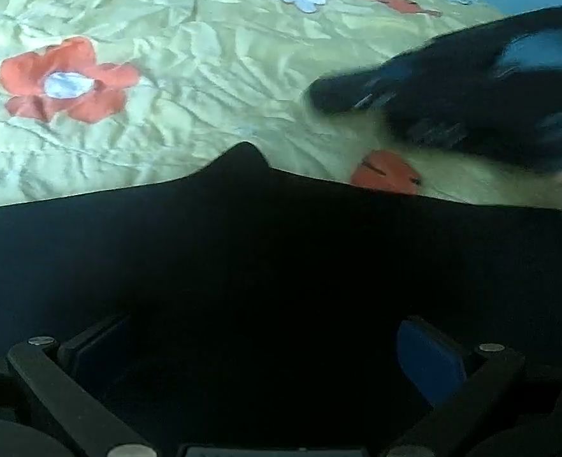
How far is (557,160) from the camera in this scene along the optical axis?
5.60 inches

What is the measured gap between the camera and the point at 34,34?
305 mm

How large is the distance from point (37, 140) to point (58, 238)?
0.315 feet

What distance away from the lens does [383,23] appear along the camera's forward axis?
44.9 centimetres

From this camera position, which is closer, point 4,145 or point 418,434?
point 418,434

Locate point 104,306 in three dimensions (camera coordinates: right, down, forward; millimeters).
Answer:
(-59, 26, 149)

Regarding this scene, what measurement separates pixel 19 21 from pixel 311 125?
0.838 ft

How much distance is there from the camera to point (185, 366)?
14.8 cm

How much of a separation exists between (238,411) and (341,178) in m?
0.151

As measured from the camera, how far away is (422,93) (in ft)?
0.565

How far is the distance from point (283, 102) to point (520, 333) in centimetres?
20.1

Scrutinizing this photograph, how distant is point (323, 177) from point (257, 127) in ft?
0.178

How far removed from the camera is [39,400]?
71 mm

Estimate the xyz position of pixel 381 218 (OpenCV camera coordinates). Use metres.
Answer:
(0.050, -0.005, 0.230)

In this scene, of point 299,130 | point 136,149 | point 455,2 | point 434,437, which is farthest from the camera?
point 455,2

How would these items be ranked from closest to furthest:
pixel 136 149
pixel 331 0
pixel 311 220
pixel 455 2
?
pixel 311 220 → pixel 136 149 → pixel 331 0 → pixel 455 2

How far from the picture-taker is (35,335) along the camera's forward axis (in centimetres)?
13.5

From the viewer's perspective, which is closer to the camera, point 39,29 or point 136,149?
point 136,149

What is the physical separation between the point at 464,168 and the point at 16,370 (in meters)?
0.282

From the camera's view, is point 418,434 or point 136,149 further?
point 136,149

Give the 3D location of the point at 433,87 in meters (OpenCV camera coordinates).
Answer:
(0.060, -0.054, 0.173)

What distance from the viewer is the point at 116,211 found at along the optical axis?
0.176 m

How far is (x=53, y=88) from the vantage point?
0.261 m
